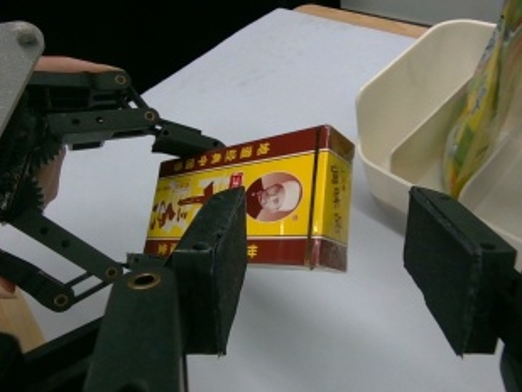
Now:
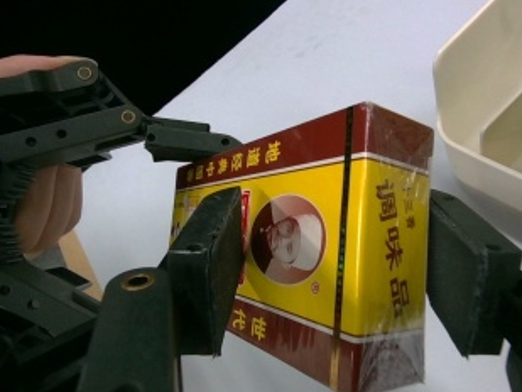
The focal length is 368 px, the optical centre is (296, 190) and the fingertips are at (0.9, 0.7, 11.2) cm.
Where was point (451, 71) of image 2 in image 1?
[369, 107]
